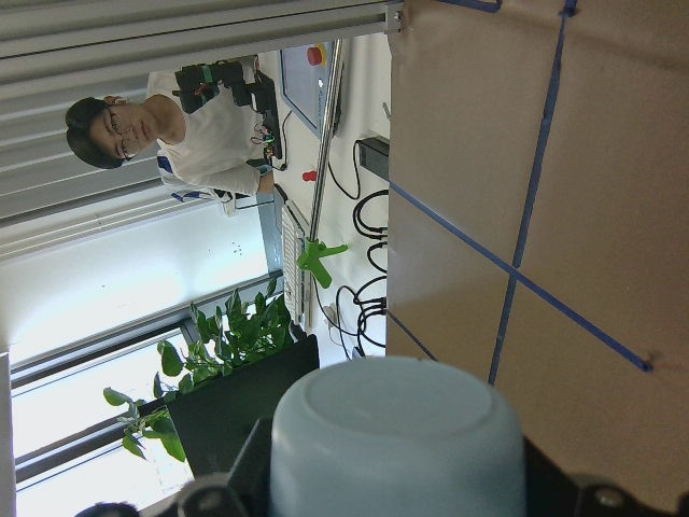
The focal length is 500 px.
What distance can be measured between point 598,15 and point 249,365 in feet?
2.644

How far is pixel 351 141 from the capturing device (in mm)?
909

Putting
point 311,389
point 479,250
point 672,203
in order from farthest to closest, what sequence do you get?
point 479,250
point 672,203
point 311,389

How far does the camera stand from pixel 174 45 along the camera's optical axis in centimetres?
44.4

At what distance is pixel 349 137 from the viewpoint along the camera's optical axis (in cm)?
90.8

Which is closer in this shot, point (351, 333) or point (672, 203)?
point (672, 203)

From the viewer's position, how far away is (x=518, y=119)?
460 millimetres

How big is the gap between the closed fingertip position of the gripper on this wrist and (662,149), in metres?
0.317

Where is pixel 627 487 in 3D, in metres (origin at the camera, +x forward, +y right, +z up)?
(0.494, 0.278, -0.227)

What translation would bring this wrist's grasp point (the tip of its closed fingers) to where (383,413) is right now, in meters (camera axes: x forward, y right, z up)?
(-0.054, -0.004, 0.025)

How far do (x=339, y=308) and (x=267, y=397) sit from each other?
0.971 ft

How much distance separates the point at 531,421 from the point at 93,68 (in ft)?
1.925

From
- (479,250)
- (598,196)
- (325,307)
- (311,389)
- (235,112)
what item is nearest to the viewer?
(311,389)

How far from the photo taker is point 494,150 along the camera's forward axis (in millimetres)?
501

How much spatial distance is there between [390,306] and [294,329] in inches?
32.25

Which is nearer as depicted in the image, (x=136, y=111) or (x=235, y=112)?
(x=136, y=111)

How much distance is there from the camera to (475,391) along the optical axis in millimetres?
116

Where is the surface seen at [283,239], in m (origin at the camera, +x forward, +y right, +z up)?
(1.377, -0.174, 0.052)

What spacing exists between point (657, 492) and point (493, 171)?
34.0cm

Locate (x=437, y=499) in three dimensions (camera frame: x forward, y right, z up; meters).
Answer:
(0.093, 0.017, -0.045)

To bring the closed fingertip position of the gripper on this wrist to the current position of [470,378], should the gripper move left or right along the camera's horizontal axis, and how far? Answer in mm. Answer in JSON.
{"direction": "right", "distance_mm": 19}

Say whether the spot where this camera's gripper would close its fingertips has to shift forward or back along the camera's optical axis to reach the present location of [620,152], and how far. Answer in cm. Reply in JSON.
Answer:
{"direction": "forward", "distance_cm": 22.3}

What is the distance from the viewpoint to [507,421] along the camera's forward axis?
0.355ft

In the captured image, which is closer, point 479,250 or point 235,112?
point 479,250

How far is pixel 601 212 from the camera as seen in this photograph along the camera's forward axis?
0.416 m

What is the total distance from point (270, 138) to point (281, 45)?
771mm

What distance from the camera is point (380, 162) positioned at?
31.08 inches
